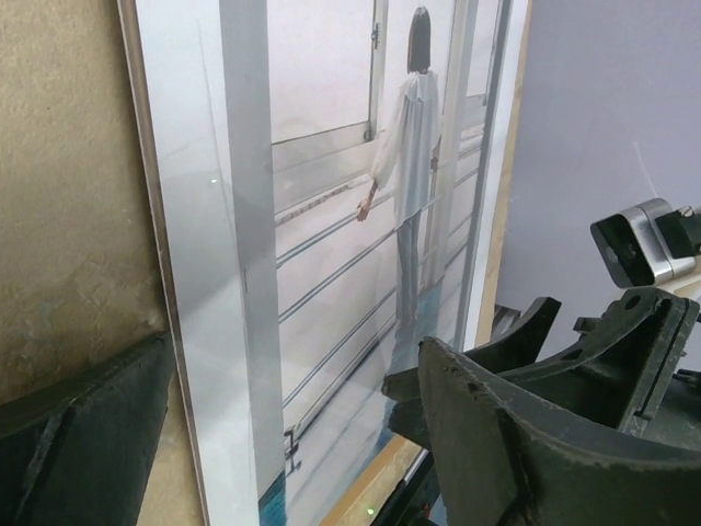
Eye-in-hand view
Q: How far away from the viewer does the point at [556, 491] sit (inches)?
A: 2.6
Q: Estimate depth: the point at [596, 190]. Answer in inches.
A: 18.0
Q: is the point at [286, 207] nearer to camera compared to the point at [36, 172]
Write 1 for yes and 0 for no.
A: 0
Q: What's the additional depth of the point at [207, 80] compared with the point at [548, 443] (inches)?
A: 2.4
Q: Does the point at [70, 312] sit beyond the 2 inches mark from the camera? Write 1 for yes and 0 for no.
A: 1
